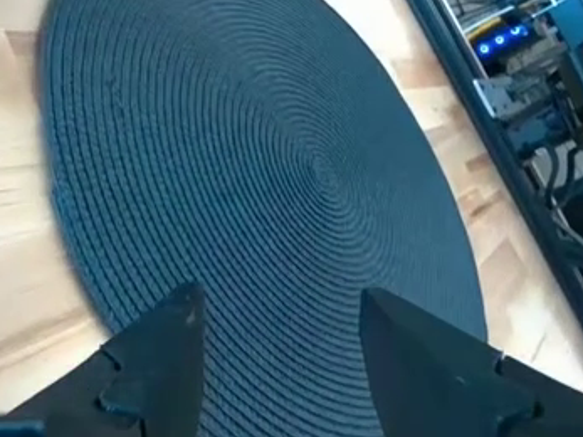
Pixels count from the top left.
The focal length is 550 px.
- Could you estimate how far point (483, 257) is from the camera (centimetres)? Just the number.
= 50.0
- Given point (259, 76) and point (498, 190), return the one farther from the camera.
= point (498, 190)
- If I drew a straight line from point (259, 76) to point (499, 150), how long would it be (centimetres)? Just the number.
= 40.0
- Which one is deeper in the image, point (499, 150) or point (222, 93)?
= point (499, 150)
